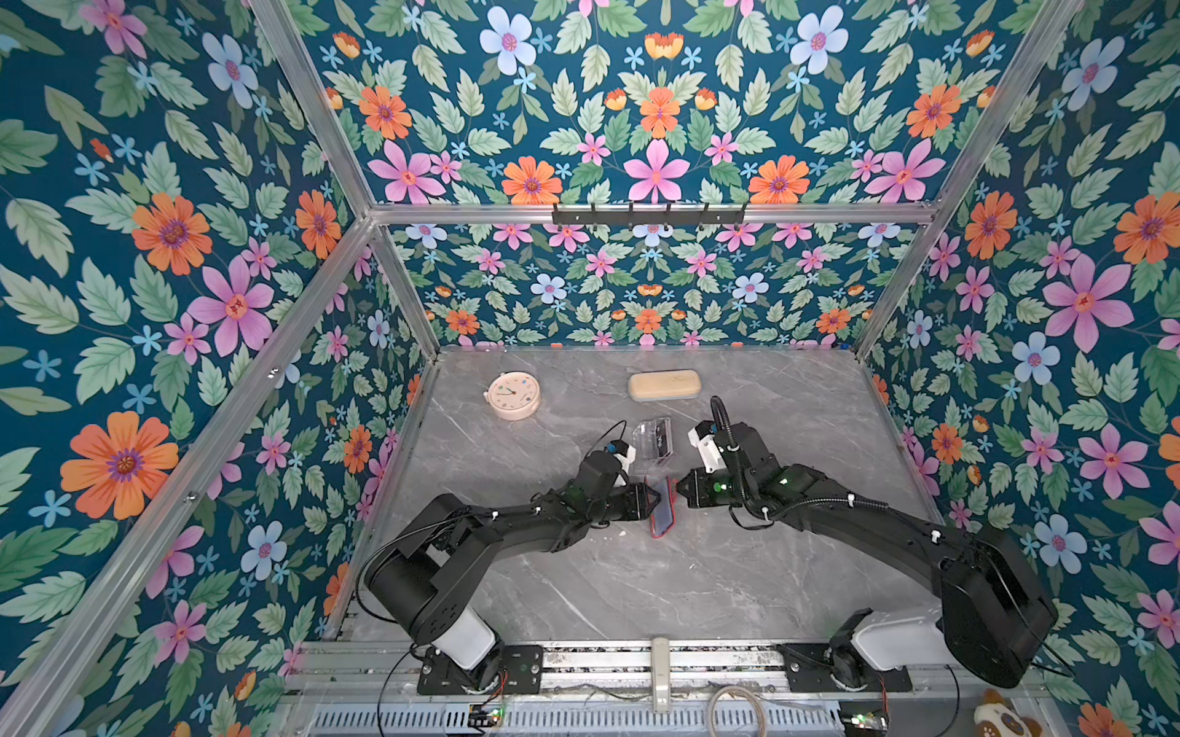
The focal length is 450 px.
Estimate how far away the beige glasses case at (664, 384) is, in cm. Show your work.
Real size ≈ 17.7 cm
Edges: (628, 385), (701, 383)
Size in the image = sqrt((701 - 628)^2 + (385 - 383)^2) = 73 px
Depth = focal length * real size / size in the image = 450 * 17.7 / 73 = 109.1 cm
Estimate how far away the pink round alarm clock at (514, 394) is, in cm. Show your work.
Real size ≈ 12.6 cm
Edges: (501, 415), (527, 373)
Size in the image = sqrt((527 - 501)^2 + (415 - 373)^2) = 49 px
Depth = focal length * real size / size in the image = 450 * 12.6 / 49 = 115.7 cm
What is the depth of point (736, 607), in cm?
82.6
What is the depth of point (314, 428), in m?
0.84
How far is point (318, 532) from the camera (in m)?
0.84
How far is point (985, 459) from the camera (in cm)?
86.7
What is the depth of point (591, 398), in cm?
113.2
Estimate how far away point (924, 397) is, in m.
1.03
